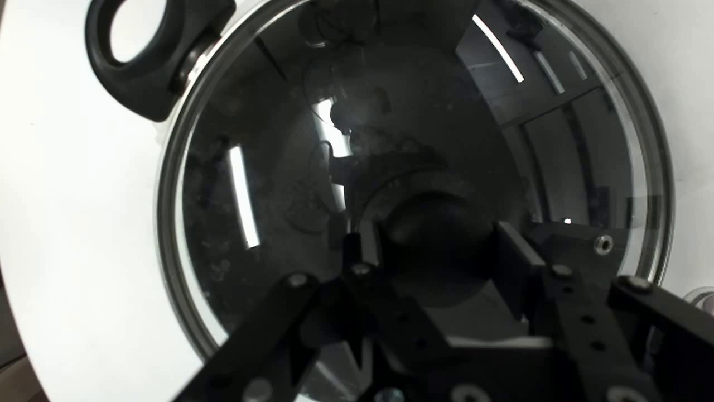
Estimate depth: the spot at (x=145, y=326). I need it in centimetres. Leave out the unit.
35.7
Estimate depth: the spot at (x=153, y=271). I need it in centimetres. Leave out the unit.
34.9
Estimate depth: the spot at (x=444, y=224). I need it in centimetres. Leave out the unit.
15.3
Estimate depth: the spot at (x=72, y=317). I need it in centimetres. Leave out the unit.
35.7
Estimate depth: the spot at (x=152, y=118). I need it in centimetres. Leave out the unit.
23.6
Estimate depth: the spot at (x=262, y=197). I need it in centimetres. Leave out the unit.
20.8
